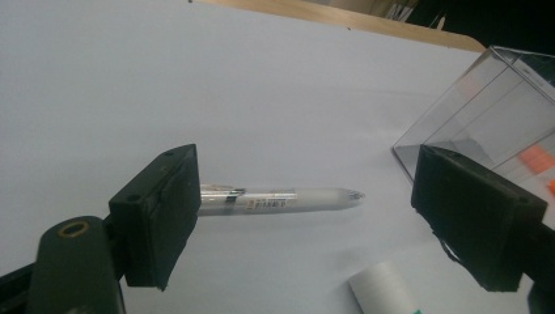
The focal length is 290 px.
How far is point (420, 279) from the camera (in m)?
0.176
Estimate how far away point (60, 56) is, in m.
0.189
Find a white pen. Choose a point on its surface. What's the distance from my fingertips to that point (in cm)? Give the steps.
Where the fingertips would meet: at (302, 162), depth: about 11.2 cm
White pen: at (225, 199), depth: about 16.1 cm
Forward = object depth - fingertip depth = 16.1 - 11.2 = 4.9 cm
Right of the fingertips: about -3.9 cm
Down from the fingertips: about 2.2 cm
Straight-line distance = sqrt(forward^2 + right^2 + down^2) = sqrt(4.9^2 + (-3.9)^2 + 2.2^2) = 6.6 cm
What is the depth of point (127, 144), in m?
0.166
